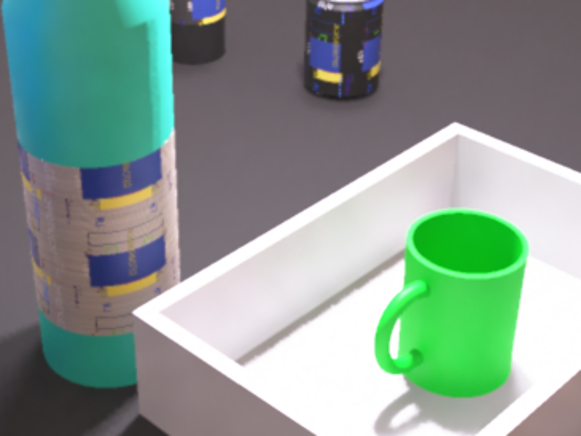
Prompt: I need the actual distance from point (422, 369) to point (210, 389), not the on-screen one. Use m.
Response: About 0.144 m

Prompt: What distance separates point (210, 389) from the camera (m)?
Response: About 0.622 m

Prompt: Who is nearer to the camera, point (292, 32) or point (467, 411)?
Response: Point (467, 411)

Prompt: Check whether the distance from the camera to point (207, 330) is below 0.4 m. (Y/N)
Response: N

Prompt: What is the distance between point (467, 411) and point (207, 164), measured point to point (m)?
Response: About 0.326 m

